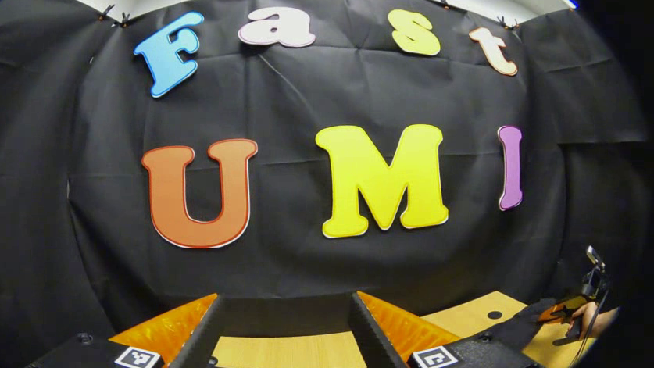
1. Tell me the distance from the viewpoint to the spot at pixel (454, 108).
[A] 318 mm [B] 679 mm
[B]
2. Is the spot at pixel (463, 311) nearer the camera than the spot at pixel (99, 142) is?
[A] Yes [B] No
[B]
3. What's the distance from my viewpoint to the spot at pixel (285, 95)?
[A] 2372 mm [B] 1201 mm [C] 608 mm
[C]
